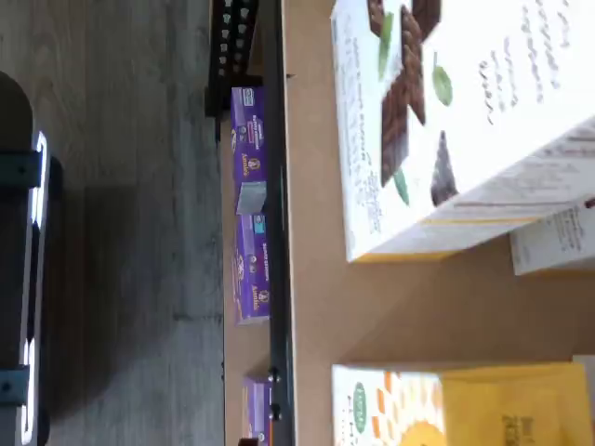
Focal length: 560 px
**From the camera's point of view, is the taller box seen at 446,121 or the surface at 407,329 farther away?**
The surface at 407,329 sits farther back.

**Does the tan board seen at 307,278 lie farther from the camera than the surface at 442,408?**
yes

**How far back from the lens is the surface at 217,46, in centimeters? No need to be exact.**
That's 83 cm.

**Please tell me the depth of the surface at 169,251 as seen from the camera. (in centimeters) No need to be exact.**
Depth: 100 cm.

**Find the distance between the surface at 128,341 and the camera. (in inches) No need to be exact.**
It's 38 in away.

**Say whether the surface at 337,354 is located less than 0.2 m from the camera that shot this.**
no

